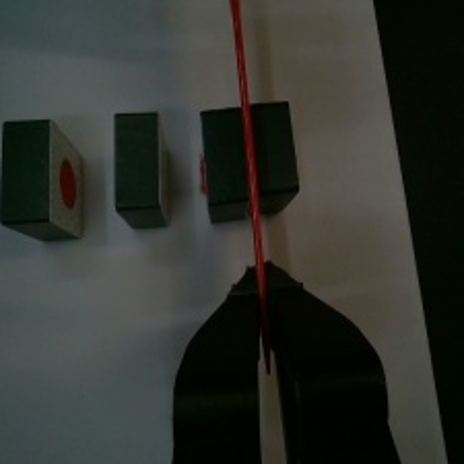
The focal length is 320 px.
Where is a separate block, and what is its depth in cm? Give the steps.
Pixel: (42, 186)
Edges: (3, 180), (81, 180)
Size in pixels = 81 − 3 = 78 px
Physical size ≈ 3.9 cm
Depth = focal length × physical size ÷ size in pixels = 320 × 3.9 ÷ 78 = 16.0 cm
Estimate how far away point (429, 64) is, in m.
0.23
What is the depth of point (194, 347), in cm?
8.3
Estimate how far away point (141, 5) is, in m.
0.21
